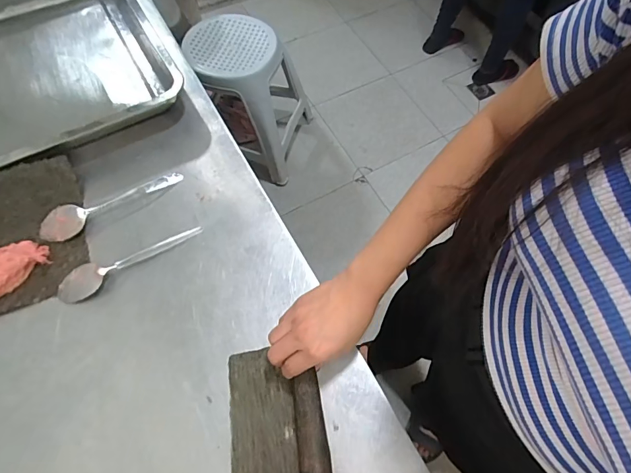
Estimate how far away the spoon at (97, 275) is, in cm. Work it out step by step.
Opposite edges: (65, 303), (196, 227)
Real size across the view ≈ 18.7 cm
Size in pixels = √((196 - 65)² + (303 - 227)²) = 151 px
Focal length ≈ 400 px
Depth = focal length × real size / size in pixels = 400 × 18.7 / 151 = 49.5 cm
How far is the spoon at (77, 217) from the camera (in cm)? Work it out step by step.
Opposite edges: (40, 240), (171, 173)
Real size across the view ≈ 19.2 cm
Size in pixels = √((171 - 40)² + (240 - 173)²) = 147 px
Depth = focal length × real size / size in pixels = 400 × 19.2 / 147 = 52.2 cm
